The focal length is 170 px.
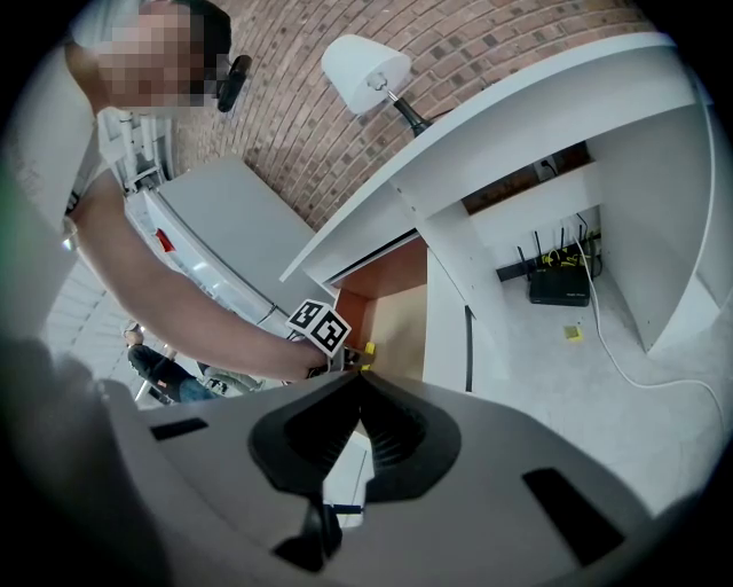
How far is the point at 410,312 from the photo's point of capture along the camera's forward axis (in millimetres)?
380

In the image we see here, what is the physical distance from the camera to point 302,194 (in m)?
0.895

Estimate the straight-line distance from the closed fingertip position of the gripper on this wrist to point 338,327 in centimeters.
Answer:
18.1

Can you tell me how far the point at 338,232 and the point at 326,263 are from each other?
10.2cm

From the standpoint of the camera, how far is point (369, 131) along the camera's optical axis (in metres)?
0.555

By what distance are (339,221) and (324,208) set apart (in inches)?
32.44

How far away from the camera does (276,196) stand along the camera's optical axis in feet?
2.852

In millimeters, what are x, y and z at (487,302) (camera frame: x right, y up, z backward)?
(325, -32, -399)

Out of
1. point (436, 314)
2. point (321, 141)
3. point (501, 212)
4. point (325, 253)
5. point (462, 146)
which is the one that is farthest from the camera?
point (321, 141)

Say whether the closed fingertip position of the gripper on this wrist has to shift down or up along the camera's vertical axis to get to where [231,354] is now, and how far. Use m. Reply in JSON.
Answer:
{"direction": "down", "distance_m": 0.039}

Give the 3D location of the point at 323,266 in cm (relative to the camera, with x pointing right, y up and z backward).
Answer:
(-9.2, 5.4, -39.5)

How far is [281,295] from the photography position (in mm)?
759

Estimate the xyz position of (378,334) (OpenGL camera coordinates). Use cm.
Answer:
(3.8, -11.2, -43.0)

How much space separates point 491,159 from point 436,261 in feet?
0.534

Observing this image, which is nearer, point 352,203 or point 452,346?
point 352,203

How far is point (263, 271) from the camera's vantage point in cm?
73.2

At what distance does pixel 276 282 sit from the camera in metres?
0.761

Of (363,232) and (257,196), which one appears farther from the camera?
(257,196)

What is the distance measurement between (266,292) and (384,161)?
76.6cm

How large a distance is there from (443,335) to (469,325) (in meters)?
0.127

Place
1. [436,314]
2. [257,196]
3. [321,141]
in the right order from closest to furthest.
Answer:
1. [436,314]
2. [321,141]
3. [257,196]

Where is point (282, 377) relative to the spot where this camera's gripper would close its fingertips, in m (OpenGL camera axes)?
(-0.122, -0.087, -0.139)

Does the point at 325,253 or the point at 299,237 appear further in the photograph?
the point at 299,237

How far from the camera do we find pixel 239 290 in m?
0.648

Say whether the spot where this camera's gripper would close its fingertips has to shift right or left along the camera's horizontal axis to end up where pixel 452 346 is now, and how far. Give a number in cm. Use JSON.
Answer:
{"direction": "right", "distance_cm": 14.6}

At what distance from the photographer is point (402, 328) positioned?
0.377 metres

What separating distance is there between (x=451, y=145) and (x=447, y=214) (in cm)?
20.9
